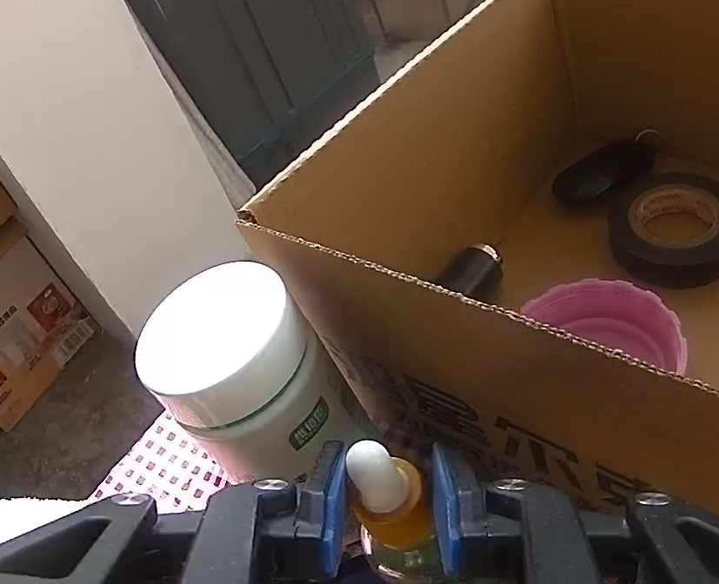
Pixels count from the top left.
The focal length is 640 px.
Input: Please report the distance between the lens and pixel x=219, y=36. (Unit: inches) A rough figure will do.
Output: Estimated at 40 in.
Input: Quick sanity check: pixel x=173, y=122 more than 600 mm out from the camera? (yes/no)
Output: Yes
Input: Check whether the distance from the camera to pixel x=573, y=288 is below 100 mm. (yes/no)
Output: No
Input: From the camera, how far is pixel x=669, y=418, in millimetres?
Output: Looks like 124 mm.
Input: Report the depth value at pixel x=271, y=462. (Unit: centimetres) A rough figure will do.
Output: 19 cm or so.
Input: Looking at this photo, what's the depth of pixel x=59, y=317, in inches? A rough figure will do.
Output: Approximately 42 in.
